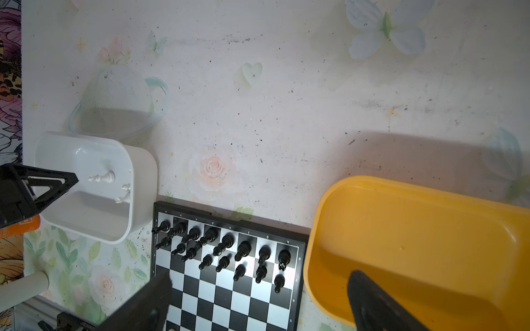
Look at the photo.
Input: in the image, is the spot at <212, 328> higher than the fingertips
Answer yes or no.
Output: No.
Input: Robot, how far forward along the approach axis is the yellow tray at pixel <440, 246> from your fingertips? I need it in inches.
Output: 4.4in along the approach axis.
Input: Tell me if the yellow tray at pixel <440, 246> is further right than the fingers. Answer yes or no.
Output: yes
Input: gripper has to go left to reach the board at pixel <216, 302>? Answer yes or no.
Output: yes
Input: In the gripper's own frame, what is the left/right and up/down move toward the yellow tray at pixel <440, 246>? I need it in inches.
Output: Go 9.3in right and 3.8in down.
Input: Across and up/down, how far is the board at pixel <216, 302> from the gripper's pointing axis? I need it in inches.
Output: Shift 2.9in left and 9.5in down.
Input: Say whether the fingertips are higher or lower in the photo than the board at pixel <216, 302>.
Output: In the photo, the fingertips appear higher than the board at pixel <216, 302>.
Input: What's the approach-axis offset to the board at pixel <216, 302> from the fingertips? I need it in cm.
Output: The board at pixel <216, 302>: 13.3cm.
